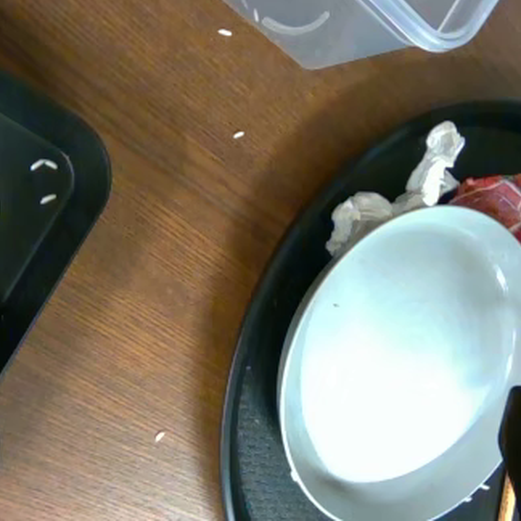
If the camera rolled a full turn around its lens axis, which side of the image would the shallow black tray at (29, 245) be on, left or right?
left
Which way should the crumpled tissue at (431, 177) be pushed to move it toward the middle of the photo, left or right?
left
